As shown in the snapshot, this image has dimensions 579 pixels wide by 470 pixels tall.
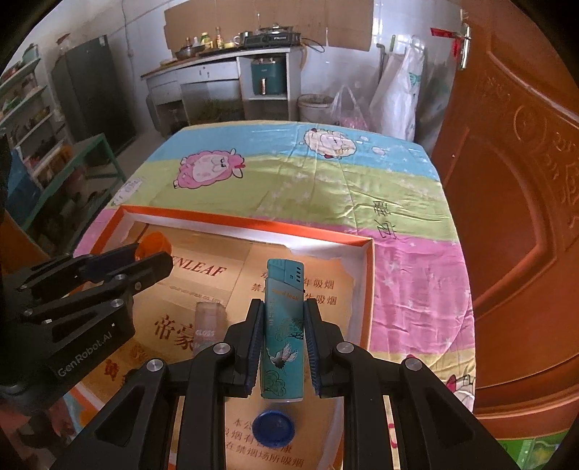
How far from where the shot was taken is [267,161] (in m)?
0.312

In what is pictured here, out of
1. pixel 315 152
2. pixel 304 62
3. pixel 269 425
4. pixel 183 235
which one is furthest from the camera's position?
pixel 304 62

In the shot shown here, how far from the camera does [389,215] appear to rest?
9.59 inches

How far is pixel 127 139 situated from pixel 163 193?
2.603 metres

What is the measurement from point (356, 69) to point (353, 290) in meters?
1.838

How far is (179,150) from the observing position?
36.6 cm

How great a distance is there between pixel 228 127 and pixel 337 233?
359 millimetres

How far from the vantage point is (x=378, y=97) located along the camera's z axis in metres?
0.995

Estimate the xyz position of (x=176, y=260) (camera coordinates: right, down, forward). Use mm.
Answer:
(-114, 13, 213)

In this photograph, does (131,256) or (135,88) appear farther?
(135,88)

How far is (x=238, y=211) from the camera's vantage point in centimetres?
25.3

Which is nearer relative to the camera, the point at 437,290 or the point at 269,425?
the point at 269,425

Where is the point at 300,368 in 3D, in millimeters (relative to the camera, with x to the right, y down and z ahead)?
(7, 61, 102)

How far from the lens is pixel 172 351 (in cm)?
15.7

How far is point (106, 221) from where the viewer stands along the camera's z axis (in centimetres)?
26.1

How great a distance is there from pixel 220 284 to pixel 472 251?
0.623 m

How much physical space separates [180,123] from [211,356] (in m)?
2.049

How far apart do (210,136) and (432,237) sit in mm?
418

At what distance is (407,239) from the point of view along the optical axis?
22.2 centimetres

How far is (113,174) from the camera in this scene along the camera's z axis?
1.209 metres

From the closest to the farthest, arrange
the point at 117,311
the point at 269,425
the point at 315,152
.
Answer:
the point at 117,311, the point at 269,425, the point at 315,152

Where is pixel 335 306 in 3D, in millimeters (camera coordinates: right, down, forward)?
(42, 49, 178)

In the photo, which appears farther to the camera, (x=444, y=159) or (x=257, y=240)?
(x=444, y=159)
